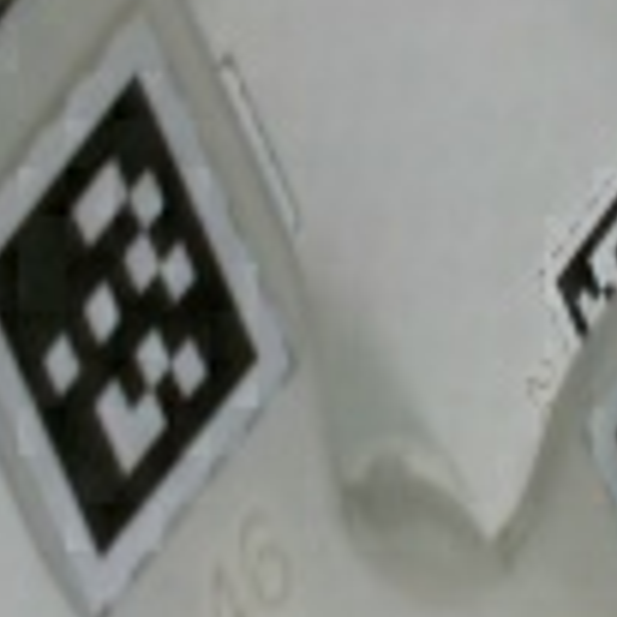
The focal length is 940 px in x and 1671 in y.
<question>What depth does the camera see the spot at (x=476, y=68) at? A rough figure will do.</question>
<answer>20cm</answer>
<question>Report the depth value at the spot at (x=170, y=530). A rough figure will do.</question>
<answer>9cm</answer>
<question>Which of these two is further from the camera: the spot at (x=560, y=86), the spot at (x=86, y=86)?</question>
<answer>the spot at (x=560, y=86)</answer>
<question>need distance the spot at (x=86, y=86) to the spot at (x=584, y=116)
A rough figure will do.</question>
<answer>14cm</answer>
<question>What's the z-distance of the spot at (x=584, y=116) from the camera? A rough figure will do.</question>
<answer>20cm</answer>
